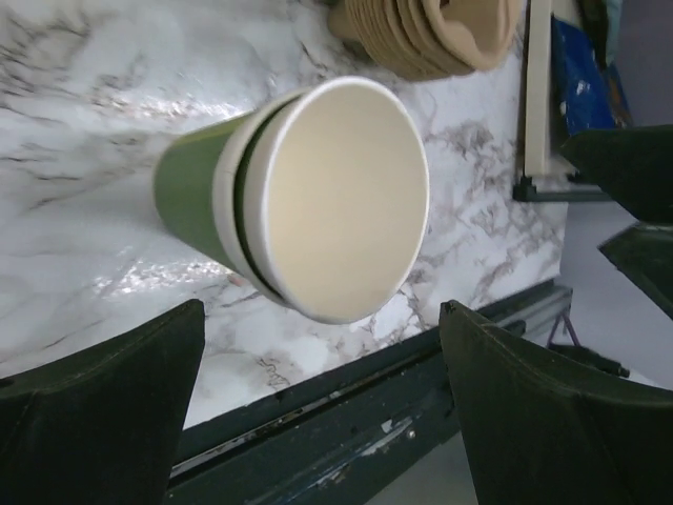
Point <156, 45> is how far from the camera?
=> 0.211 metres.
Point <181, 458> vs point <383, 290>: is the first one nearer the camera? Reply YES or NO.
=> NO.
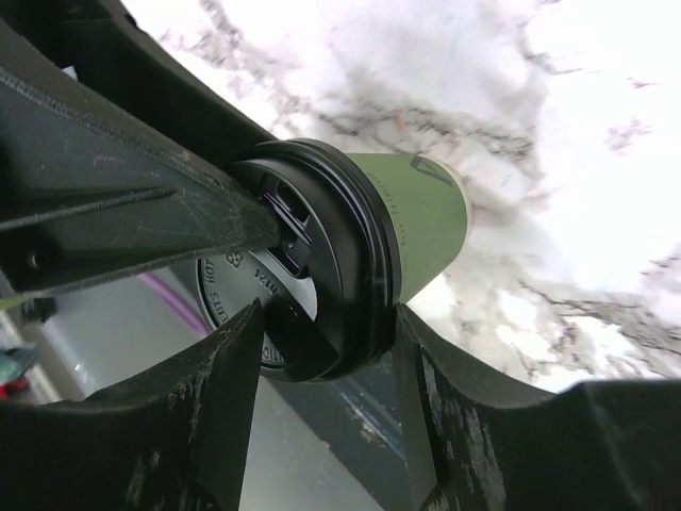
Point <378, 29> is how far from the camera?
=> 0.218 metres.
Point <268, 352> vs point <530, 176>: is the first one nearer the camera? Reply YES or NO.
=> YES.
